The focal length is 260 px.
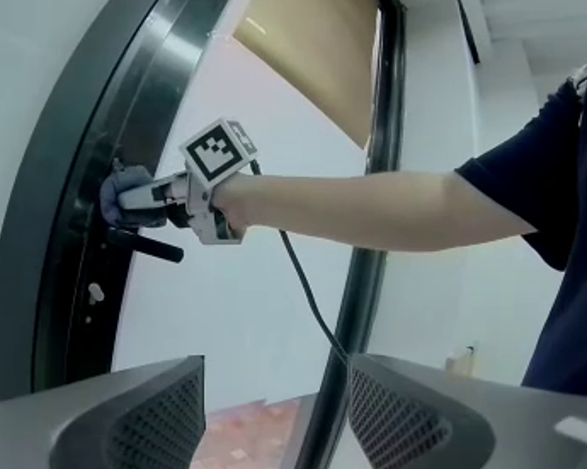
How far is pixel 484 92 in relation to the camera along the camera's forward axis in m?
1.144

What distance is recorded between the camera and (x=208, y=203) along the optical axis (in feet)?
1.019

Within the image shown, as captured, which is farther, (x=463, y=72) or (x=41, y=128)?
(x=463, y=72)

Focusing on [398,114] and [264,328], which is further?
[398,114]

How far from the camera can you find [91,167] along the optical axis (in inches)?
11.22

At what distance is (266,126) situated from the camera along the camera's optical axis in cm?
56.8

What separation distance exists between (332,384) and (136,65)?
103.2 centimetres

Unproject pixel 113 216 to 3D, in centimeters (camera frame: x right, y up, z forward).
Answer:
(-24.4, 2.5, 30.1)

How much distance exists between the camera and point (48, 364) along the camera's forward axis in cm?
24.2

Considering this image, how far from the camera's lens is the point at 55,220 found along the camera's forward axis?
251 mm

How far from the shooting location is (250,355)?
572 millimetres

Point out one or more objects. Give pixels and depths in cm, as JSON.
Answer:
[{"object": "black lever handle", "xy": [153, 250], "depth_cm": 31.3}]

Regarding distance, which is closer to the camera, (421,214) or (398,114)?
(421,214)

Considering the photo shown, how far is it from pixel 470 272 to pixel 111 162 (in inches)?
38.99

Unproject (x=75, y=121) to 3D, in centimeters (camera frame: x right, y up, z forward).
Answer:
(-28.0, 15.1, 25.3)

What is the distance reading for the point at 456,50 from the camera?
858mm

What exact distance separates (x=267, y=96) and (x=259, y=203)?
380 mm

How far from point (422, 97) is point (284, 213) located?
95.6 cm
